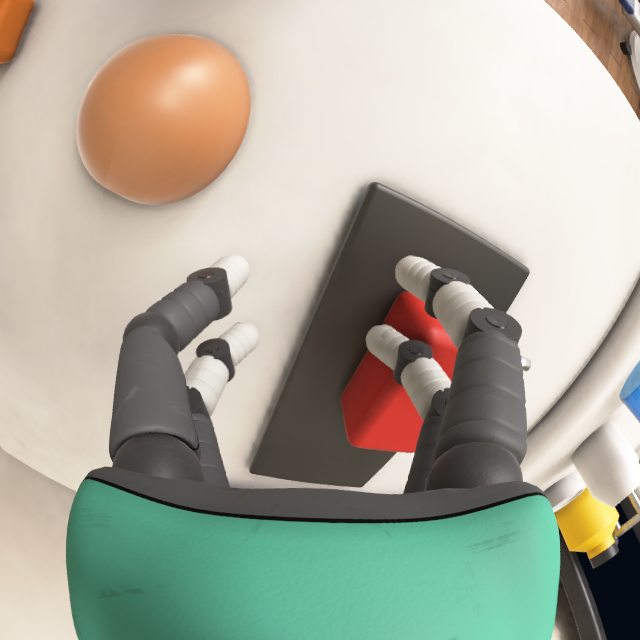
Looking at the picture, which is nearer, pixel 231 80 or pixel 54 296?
pixel 231 80

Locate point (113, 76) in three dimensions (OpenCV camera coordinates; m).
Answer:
(-0.093, -0.110, 0.075)

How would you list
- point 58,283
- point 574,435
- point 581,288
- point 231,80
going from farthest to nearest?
point 574,435
point 581,288
point 58,283
point 231,80

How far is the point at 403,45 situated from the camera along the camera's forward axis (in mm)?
109

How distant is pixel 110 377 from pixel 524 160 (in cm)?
37.8

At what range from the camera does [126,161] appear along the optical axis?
0.332ft

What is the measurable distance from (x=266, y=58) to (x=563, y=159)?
8.45 inches

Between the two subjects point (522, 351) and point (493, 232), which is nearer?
point (493, 232)

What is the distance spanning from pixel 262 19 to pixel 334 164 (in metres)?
0.102

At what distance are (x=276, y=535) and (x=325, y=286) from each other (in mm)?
161

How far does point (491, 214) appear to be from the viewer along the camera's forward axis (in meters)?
0.166

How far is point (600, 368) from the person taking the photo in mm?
237

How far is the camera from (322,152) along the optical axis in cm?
14.4

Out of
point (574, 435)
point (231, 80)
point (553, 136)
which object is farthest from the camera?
point (574, 435)

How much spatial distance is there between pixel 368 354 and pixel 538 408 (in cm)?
28.3

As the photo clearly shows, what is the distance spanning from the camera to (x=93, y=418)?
0.249 metres

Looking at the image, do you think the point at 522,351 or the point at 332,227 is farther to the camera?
the point at 522,351

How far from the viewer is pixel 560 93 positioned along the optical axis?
11.4cm

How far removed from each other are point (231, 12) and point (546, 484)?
2.413ft

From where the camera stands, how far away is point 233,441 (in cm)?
26.7

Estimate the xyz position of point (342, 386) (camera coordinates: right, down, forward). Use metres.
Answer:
(0.017, 0.051, 0.218)

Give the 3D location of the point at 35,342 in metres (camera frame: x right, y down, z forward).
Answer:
(-0.284, 0.022, 0.193)

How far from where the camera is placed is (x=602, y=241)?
176 mm
